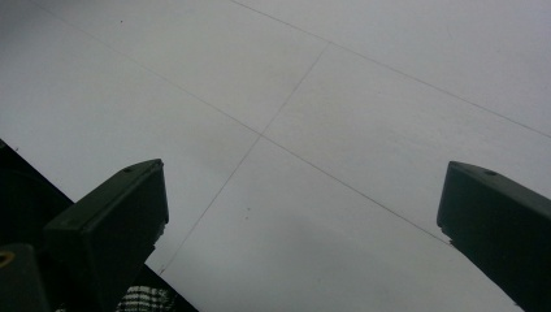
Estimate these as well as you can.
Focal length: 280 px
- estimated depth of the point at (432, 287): 15.4 cm
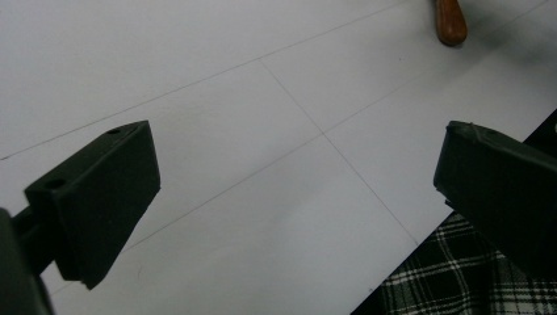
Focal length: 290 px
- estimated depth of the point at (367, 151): 23.2 cm
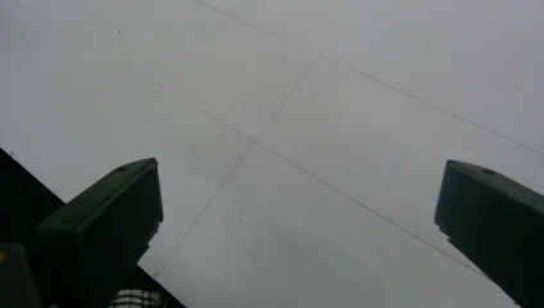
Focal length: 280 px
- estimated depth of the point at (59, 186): 20.0 cm
